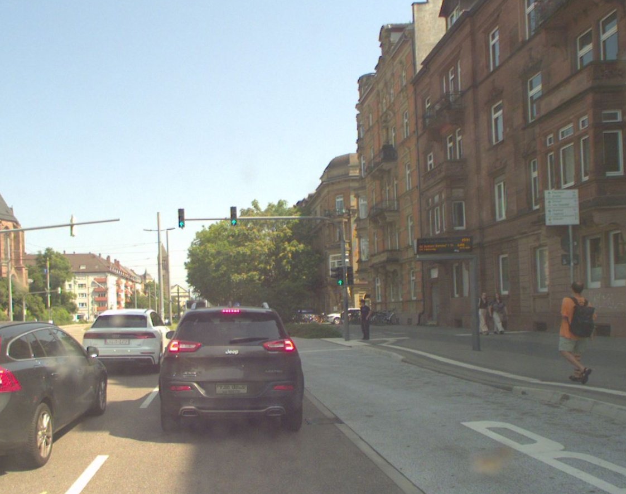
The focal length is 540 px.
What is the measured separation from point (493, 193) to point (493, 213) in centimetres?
91

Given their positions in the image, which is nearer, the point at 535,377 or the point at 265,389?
the point at 265,389

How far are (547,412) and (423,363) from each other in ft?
19.1

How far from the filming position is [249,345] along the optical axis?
631 centimetres

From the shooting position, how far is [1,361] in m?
4.50

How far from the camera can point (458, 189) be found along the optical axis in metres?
30.6

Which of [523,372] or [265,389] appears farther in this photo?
[523,372]

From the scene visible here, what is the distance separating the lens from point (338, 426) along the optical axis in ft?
23.5

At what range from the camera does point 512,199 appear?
26881mm

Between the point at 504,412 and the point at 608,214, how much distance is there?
44.4 feet

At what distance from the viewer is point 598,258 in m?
22.8

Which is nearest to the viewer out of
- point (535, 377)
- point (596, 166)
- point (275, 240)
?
point (535, 377)

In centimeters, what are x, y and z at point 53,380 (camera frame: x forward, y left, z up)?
(524, 277, -138)

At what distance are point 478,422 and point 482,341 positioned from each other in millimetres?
13301

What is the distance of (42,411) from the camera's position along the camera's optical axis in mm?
4602

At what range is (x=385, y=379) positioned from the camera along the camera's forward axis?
1142cm

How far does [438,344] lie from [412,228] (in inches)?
842

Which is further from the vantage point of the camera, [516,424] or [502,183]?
[502,183]

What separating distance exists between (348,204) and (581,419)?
56767 millimetres

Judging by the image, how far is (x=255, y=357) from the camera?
6.29 metres

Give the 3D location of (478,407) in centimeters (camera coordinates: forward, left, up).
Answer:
(810, -227, -228)

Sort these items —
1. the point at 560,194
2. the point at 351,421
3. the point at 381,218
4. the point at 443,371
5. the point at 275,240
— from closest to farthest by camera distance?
the point at 351,421 → the point at 443,371 → the point at 560,194 → the point at 381,218 → the point at 275,240

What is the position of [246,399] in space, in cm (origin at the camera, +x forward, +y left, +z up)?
(621, 81, -177)
